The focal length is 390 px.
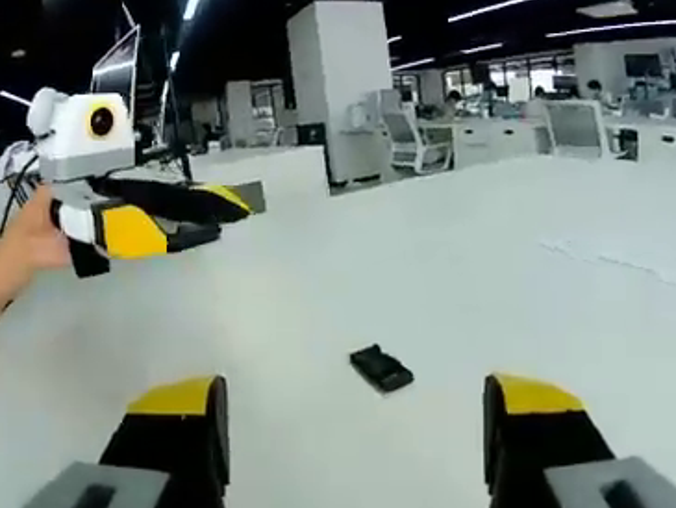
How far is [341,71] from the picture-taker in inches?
189.98

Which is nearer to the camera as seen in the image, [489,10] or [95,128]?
[95,128]

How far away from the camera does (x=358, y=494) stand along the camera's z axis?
143 millimetres

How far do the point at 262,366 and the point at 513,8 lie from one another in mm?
5429

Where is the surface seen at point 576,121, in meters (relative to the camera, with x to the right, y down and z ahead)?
(1.454, -0.778, 1.959)

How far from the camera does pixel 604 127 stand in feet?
5.982

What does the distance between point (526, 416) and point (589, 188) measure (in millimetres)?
606

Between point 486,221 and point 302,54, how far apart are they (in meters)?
5.428

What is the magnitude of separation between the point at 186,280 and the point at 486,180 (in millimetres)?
565

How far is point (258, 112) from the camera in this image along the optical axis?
549.9cm

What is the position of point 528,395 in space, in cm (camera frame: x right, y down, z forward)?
(5.0, 3.9, 9.1)

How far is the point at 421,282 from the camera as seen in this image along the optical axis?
33.1cm

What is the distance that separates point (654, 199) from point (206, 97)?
5.814 metres

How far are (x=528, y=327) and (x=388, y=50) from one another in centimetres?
559.5

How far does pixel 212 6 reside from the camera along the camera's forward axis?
419.0cm

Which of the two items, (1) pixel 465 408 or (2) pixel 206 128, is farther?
(2) pixel 206 128

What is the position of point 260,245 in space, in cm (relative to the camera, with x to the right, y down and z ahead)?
(-10.2, -1.0, 50.6)

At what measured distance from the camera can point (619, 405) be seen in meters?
0.148

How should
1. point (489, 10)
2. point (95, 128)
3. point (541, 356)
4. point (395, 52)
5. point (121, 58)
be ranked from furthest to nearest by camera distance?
point (395, 52) → point (489, 10) → point (121, 58) → point (95, 128) → point (541, 356)

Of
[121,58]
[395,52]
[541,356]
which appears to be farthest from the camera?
[395,52]

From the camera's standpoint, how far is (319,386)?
0.722 ft

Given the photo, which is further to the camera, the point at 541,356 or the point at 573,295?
the point at 573,295

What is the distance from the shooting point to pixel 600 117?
1.803 m
